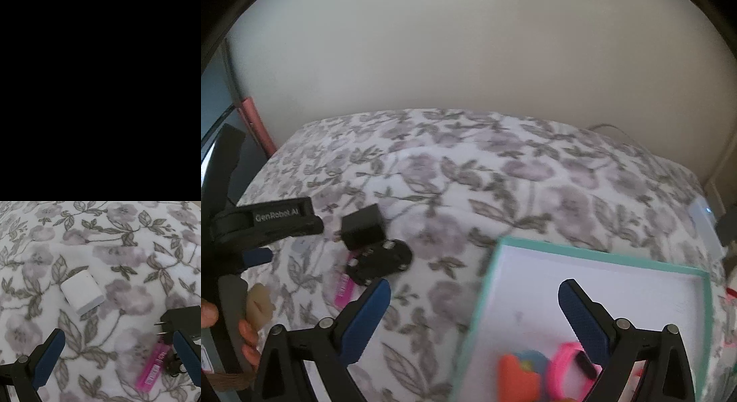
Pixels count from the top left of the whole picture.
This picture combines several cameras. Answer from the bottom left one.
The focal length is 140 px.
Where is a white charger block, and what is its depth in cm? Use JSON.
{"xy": [82, 292], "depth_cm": 15.8}
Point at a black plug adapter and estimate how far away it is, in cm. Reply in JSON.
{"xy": [185, 321], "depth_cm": 14.1}
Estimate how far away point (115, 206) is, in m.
0.250
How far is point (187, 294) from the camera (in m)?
0.182
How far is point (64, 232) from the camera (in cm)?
22.2
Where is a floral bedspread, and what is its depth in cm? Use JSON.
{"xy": [119, 230], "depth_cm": 22.5}
